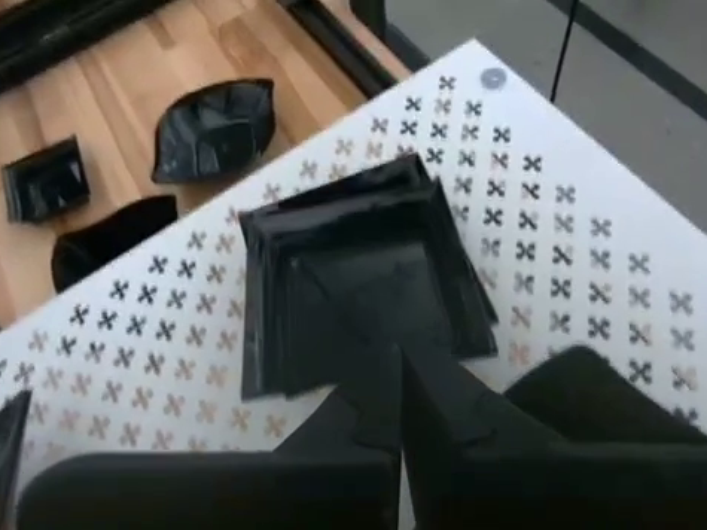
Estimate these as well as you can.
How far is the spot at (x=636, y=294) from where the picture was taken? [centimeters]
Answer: Its depth is about 14.5 cm.
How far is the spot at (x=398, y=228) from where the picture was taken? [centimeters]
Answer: Its depth is about 15.6 cm.
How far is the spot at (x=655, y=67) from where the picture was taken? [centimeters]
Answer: Its depth is about 133.8 cm.
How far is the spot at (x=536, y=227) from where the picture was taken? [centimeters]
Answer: Its depth is about 15.8 cm.
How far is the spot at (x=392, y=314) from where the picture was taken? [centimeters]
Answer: Its depth is about 14.5 cm.
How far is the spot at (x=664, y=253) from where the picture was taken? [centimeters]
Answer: Its depth is about 14.8 cm.
